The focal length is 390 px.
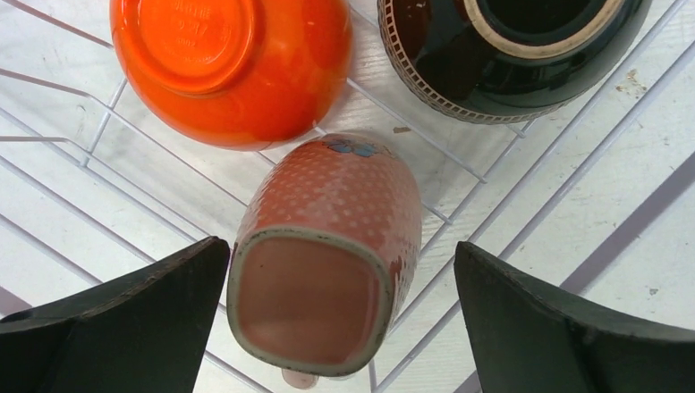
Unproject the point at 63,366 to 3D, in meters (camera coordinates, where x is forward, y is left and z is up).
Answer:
(0.067, 0.050, -0.030)

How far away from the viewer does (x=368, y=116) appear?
0.747 ft

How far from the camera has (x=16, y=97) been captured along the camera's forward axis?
250 mm

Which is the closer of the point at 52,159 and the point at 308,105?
the point at 308,105

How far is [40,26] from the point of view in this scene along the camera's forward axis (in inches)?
9.34

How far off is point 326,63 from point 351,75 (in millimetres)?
65

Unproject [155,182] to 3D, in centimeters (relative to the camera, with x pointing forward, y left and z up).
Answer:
(25.4, 12.6, 0.9)

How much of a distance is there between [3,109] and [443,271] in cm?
30.5

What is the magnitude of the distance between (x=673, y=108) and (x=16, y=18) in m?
0.385

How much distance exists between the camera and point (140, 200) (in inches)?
10.16

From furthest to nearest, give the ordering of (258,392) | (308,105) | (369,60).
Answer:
(258,392) > (369,60) > (308,105)

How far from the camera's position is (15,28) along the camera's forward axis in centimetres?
23.9

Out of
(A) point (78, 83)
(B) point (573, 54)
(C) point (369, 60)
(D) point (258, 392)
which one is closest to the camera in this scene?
(B) point (573, 54)

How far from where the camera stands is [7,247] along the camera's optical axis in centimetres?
28.2

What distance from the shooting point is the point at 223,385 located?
29.2cm

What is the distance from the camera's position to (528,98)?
14.7 centimetres

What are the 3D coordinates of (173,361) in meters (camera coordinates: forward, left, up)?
(0.108, 0.049, -0.046)

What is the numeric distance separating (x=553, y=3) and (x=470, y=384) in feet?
0.792

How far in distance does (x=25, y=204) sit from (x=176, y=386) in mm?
243

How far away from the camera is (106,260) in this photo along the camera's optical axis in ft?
0.896

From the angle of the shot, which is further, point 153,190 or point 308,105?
point 153,190

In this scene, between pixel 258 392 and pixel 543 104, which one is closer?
pixel 543 104

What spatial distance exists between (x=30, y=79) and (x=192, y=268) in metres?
0.220
